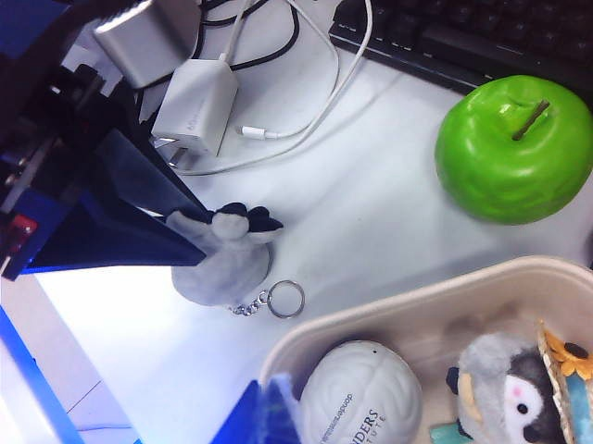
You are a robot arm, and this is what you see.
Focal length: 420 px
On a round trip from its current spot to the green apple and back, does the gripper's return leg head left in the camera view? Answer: yes
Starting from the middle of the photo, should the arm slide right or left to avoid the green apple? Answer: left
